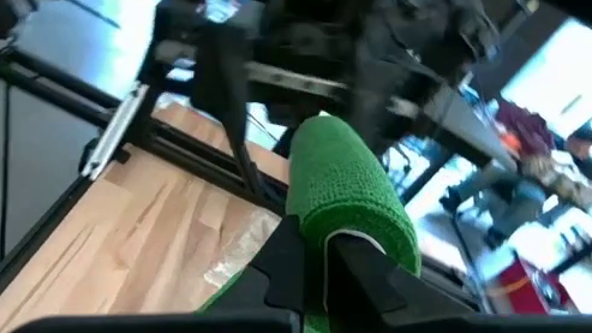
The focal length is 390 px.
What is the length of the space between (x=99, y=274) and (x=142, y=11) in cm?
286.1

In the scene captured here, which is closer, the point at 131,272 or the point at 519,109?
the point at 131,272

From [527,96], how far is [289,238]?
3.896 meters

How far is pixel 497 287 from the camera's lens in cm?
263.3

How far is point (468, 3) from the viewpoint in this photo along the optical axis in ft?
1.543

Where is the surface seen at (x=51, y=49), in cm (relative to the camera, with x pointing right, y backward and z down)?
(-123.9, -189.7, -58.9)

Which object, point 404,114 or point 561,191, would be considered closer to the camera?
point 404,114

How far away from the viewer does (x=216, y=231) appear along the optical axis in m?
0.566

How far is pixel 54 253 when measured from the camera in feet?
1.343

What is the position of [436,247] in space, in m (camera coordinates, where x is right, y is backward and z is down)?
(0.310, -0.879, 0.178)

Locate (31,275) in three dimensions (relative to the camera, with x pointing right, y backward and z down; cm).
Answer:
(-26.8, -38.0, 11.1)

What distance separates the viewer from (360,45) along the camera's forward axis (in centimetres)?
22.8

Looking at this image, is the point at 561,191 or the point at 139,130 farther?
the point at 561,191

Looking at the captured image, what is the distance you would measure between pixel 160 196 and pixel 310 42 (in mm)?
398

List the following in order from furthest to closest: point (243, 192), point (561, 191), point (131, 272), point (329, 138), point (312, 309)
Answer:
point (561, 191)
point (243, 192)
point (131, 272)
point (329, 138)
point (312, 309)

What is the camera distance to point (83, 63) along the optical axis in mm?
1960

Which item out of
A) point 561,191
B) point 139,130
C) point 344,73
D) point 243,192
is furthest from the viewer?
point 561,191

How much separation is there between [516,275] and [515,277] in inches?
0.44

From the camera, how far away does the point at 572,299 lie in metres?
2.741

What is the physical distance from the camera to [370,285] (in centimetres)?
6.8

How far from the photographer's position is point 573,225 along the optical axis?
3.241 meters

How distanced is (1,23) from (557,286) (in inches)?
131.09

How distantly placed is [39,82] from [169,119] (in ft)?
0.703
